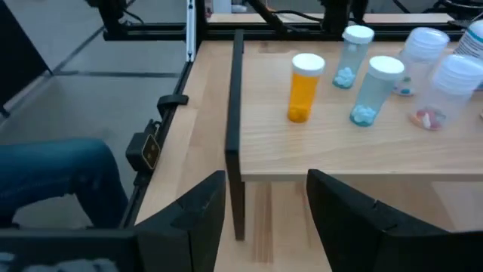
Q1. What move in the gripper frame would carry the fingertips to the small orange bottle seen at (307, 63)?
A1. 4.2 cm right, 4.2 cm up, 11.3 cm forward.

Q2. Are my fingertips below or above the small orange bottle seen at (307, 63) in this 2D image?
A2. Below.

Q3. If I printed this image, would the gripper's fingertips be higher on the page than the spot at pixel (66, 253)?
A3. Yes.

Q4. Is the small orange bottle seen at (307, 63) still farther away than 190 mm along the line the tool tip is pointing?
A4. No.

